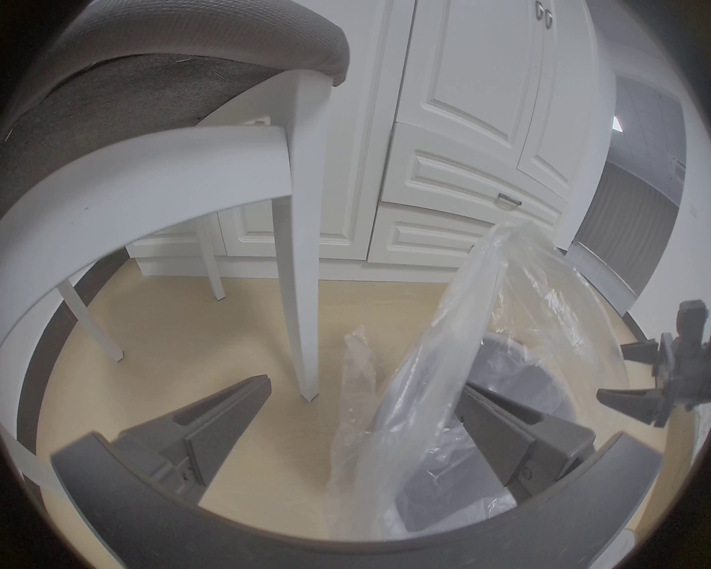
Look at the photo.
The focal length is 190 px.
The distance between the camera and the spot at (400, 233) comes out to 50.7 centimeters.
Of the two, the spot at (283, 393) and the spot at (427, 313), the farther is the spot at (427, 313).
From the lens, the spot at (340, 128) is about 32.5 centimeters away.
